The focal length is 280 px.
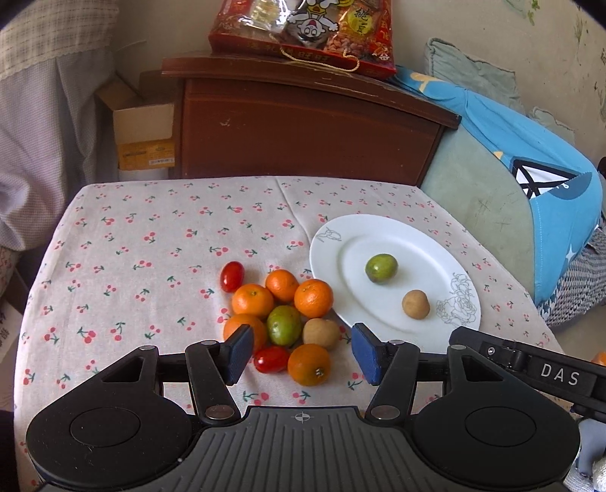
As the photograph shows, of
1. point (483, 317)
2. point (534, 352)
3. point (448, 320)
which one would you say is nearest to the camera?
point (534, 352)

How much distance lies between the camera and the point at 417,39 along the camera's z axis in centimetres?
59.2

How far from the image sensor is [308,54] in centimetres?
46.5

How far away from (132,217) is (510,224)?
51.0 centimetres

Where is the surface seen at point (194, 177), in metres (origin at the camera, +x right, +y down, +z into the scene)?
(-0.167, -0.129, 0.394)

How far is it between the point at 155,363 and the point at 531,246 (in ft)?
1.43

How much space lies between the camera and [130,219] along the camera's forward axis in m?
0.27

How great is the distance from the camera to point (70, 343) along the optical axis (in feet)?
0.52

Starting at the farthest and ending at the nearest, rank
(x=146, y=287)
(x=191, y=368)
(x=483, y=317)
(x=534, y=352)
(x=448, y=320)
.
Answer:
1. (x=483, y=317)
2. (x=448, y=320)
3. (x=146, y=287)
4. (x=534, y=352)
5. (x=191, y=368)

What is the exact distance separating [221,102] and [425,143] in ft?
1.16

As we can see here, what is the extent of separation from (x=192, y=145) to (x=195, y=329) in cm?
28.1

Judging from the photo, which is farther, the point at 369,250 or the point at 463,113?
the point at 463,113

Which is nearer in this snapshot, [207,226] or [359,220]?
[207,226]

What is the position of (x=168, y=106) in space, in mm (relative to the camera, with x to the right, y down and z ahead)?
(-241, -277, 407)

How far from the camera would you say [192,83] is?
0.978 feet

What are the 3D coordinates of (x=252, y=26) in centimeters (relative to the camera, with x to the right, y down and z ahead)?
(-9.9, -45.7, 40.0)

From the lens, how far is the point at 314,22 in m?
0.40

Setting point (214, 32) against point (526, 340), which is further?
point (214, 32)

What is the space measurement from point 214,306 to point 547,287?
42.8 cm

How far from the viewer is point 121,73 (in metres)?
0.51

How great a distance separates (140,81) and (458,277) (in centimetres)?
83.1

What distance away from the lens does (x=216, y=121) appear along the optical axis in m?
0.35

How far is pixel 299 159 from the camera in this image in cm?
41.9
